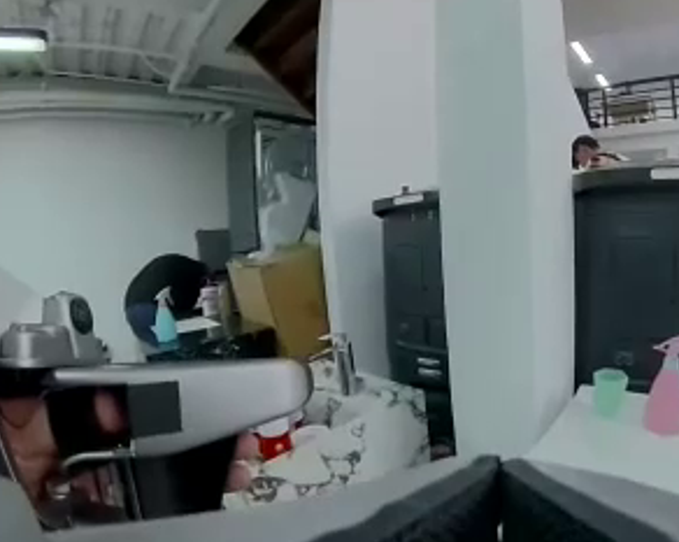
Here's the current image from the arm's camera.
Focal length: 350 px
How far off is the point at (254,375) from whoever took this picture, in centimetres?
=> It's roughly 14.4 cm from the lens.
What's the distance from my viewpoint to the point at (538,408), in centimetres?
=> It's about 57.5 cm away.
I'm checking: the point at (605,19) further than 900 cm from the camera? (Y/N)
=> N
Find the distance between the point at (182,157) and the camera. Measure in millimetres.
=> Depth: 3803 mm.
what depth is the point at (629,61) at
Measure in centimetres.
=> 395.8 cm or so.
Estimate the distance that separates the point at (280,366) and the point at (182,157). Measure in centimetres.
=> It's about 417.8 cm.
